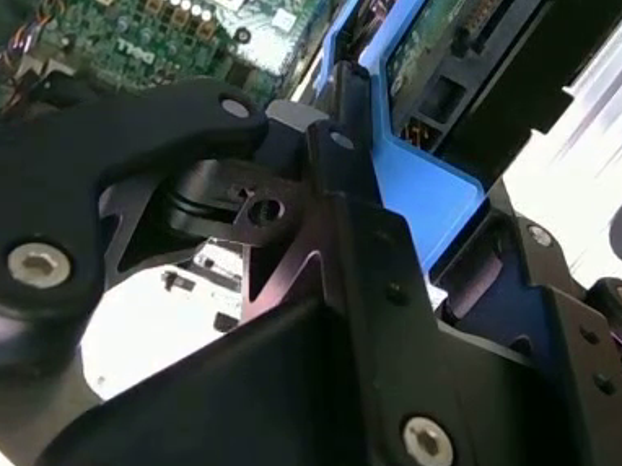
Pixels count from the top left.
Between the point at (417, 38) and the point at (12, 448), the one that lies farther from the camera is the point at (417, 38).
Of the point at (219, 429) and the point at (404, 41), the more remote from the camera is the point at (404, 41).
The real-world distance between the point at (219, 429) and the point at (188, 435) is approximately 3 millimetres.
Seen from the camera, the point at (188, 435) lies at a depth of 65 millimetres.
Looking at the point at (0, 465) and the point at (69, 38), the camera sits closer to the point at (0, 465).
